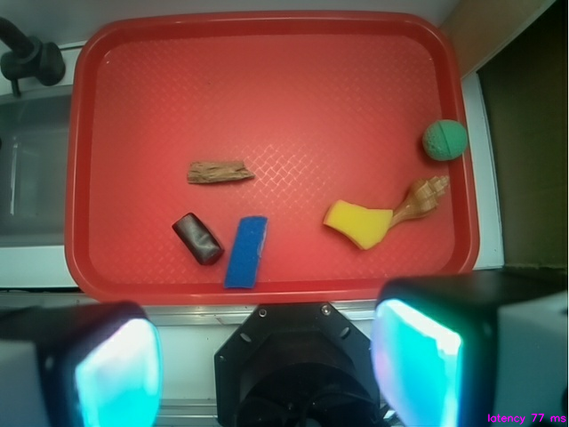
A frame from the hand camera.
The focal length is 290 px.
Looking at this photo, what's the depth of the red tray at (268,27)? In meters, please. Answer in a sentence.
From the viewpoint of this photo, the red tray at (268,27) is 0.306 metres away.
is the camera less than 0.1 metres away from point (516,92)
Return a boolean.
False
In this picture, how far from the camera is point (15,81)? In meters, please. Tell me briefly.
The picture puts point (15,81) at a depth of 0.300 metres.
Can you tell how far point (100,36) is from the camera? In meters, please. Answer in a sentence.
Relative to the camera, point (100,36) sits at a depth of 0.294 metres.
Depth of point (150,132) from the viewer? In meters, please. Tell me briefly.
The depth at point (150,132) is 0.295 metres.
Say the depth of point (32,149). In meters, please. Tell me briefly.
Along the camera's viewing axis, point (32,149) is 0.298 metres out.
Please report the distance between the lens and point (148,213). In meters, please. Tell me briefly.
Looking through the camera, point (148,213) is about 0.288 metres away.
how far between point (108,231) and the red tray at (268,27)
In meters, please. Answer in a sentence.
Measured point to point, point (108,231) and the red tray at (268,27) are 0.271 metres apart.
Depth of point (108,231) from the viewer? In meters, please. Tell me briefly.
The camera is separated from point (108,231) by 0.285 metres.
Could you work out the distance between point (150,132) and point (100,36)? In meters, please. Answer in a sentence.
The real-world distance between point (150,132) and point (100,36) is approximately 0.121 metres.
